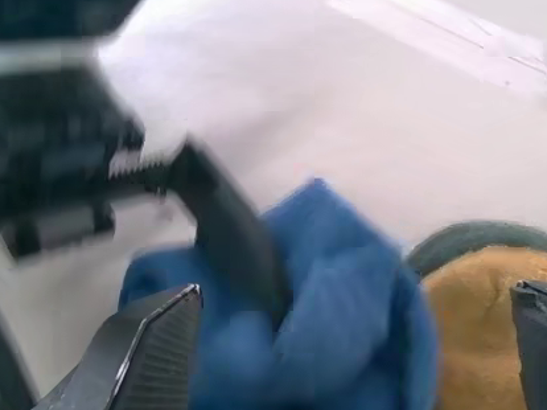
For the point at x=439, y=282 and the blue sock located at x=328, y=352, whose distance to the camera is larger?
The point at x=439, y=282

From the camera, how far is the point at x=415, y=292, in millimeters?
135 millimeters

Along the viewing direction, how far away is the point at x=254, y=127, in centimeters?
27.5 centimeters

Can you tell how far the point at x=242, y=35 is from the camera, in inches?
13.6 inches

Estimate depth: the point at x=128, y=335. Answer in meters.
0.074 meters

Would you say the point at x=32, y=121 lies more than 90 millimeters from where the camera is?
Yes

